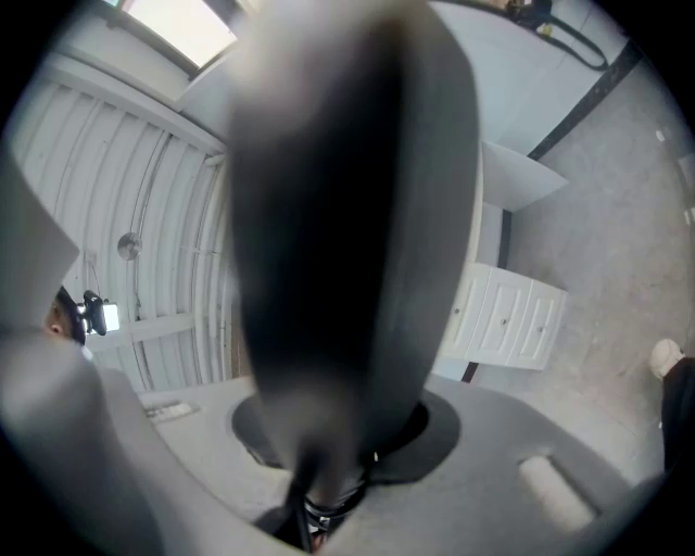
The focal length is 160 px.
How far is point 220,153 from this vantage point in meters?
1.154

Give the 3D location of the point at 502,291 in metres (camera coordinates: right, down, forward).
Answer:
(0.589, 0.047, 0.497)

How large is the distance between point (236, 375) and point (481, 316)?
2.737 meters

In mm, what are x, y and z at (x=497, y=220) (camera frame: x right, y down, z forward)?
(1078, -424, 915)

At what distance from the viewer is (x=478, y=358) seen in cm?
52.3

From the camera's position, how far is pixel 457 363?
1.103 metres

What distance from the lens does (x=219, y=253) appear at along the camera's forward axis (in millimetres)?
1463

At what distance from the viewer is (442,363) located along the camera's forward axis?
1.142 meters

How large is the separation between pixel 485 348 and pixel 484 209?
99.3 centimetres

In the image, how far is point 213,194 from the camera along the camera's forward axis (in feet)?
3.916

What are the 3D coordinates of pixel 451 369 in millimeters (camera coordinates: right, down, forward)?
(834, 741, 1120)

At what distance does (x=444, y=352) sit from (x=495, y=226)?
1.018 metres

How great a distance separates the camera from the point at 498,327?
50.2cm

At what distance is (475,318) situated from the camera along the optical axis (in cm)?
53.2

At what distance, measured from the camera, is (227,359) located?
1799mm
